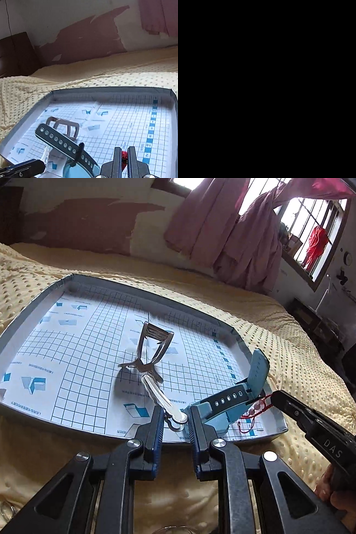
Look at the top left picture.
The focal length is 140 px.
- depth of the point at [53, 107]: 0.387 meters
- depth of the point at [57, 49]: 1.283 meters
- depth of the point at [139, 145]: 0.188 meters
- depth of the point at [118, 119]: 0.263 meters
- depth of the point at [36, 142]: 0.273 meters
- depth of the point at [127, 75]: 0.475 meters
